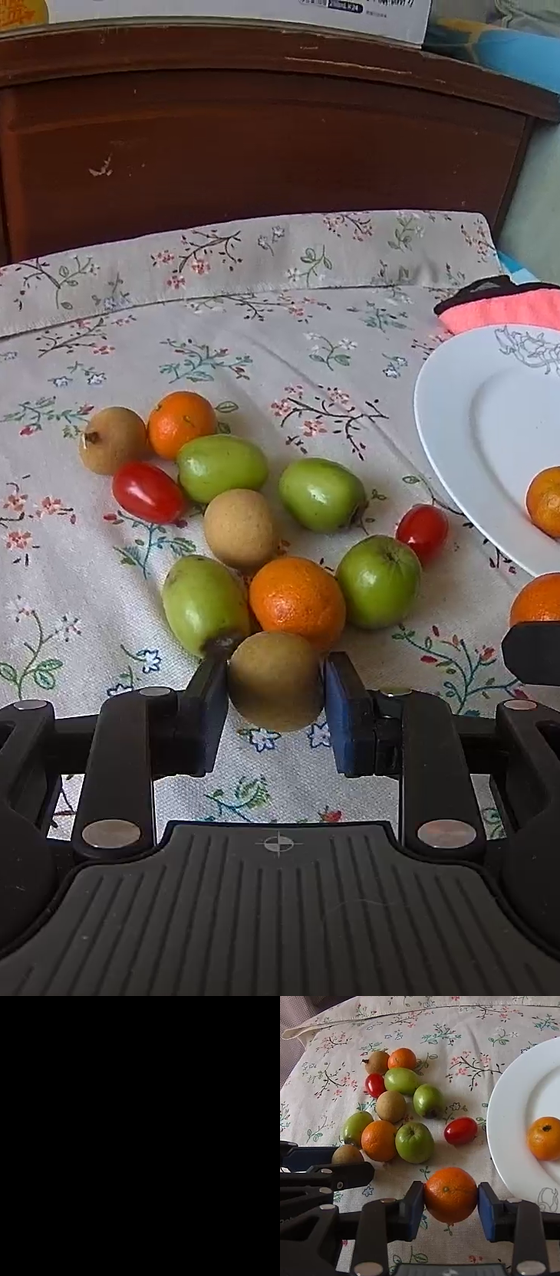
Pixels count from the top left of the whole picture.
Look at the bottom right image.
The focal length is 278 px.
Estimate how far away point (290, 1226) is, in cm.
7.1
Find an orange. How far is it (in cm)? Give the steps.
Pixel: (450, 1195)
Endpoints: (450, 1167), (450, 1225)
Apparent size = 1225 - 1167 = 58 px
Physical size ≈ 3.0 cm
Distance = focal length * physical size / apparent size = 278 * 3.0 / 58 = 14.4 cm
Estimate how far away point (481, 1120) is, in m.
0.234
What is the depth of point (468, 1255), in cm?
16.8
